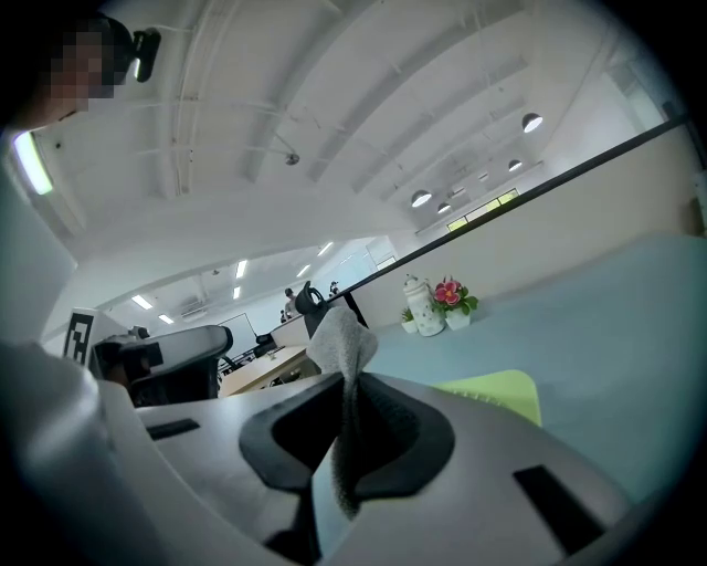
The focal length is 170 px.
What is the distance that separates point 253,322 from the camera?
4577 millimetres

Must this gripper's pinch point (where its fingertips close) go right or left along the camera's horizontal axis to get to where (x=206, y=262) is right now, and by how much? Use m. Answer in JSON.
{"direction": "left", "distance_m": 1.907}

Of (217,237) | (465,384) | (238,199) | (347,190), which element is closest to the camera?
(465,384)

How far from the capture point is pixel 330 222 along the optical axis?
3391 mm

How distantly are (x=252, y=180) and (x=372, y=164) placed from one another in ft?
9.27

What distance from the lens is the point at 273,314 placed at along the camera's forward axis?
4.97 metres

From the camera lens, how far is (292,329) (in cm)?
151.6

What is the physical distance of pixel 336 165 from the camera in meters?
3.14

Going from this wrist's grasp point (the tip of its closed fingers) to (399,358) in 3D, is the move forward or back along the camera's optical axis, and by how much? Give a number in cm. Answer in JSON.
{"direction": "forward", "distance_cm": 32.6}

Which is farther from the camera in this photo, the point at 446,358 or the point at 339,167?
the point at 339,167

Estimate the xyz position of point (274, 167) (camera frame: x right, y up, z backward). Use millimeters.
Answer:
(-1368, 2079, -2358)

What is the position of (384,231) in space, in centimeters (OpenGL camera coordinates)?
(91.7, 165.3, -472.0)

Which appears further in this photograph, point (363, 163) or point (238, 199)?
point (363, 163)

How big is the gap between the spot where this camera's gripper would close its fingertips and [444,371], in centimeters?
28.3

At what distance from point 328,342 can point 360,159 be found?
4.35 m

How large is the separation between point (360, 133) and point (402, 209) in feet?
11.49

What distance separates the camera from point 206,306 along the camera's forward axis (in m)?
3.98

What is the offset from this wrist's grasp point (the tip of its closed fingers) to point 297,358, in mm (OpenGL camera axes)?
(-408, -472, -1040)

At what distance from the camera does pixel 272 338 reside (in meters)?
2.12

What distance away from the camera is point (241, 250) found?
82.23 inches

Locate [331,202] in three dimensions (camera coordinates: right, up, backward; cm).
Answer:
(-49.8, 193.8, -354.8)

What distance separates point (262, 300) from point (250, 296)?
39.3 centimetres

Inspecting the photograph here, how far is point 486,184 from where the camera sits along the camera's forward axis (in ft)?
12.82

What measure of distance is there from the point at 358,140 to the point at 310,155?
1012 millimetres

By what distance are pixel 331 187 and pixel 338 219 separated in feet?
3.10

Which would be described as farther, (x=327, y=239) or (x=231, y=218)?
(x=327, y=239)

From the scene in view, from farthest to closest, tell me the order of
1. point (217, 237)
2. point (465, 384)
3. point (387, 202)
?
point (387, 202), point (217, 237), point (465, 384)
